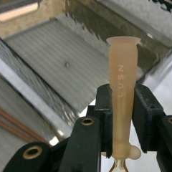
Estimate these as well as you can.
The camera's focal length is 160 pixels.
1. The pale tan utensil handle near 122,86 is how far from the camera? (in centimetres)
8.3 centimetres
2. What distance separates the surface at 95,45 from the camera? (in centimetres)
32.7 centimetres
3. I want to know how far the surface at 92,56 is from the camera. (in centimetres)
31.8 centimetres
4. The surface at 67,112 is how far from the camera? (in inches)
7.6 inches
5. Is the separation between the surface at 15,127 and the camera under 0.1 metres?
no
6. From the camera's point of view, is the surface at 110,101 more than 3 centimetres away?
yes
